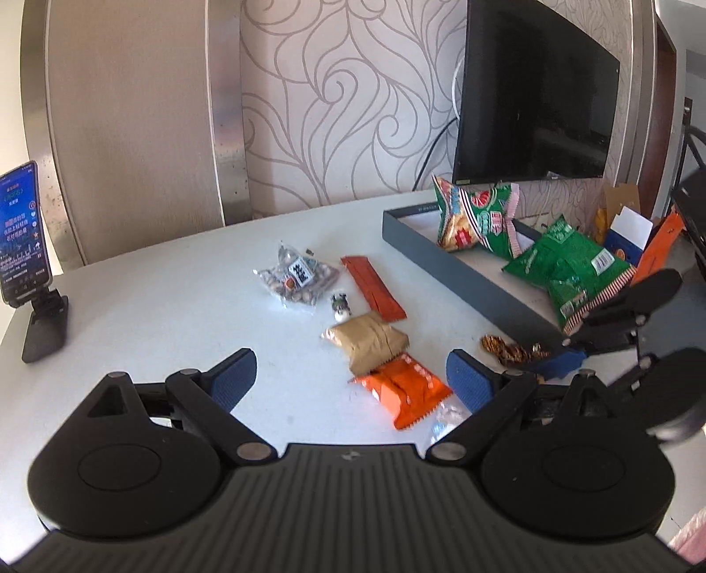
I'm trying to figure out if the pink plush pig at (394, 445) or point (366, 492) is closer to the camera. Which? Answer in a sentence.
I can't see the pink plush pig here.

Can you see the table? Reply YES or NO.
YES

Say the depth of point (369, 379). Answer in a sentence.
It's 23 centimetres away.

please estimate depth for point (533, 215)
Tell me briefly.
105 centimetres, roughly.

